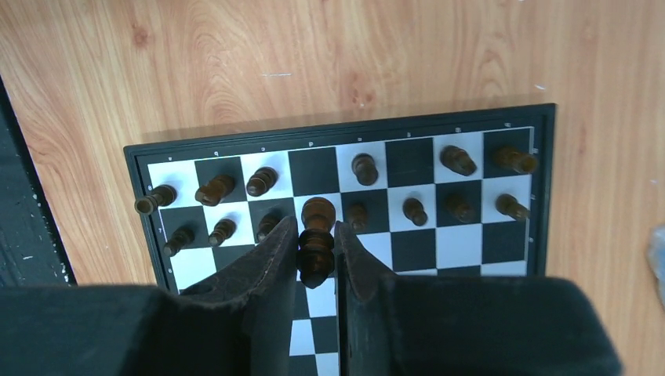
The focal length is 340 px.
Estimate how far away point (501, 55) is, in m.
0.248
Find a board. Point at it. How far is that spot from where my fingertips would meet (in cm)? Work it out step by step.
Where the fingertips would meet: at (315, 226), depth ≈ 14.9 cm
Board: at (495, 246), depth ≈ 26.4 cm
Forward = object depth - fingertip depth = 26.4 - 14.9 = 11.5 cm
Right of the fingertips ≈ 13.7 cm
Down from the fingertips ≈ 3.0 cm
Total distance = sqrt(forward^2 + right^2 + down^2) = sqrt(11.5^2 + 13.7^2 + 3.0^2) = 18.1 cm
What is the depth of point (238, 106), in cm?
26.1
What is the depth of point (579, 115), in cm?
25.8
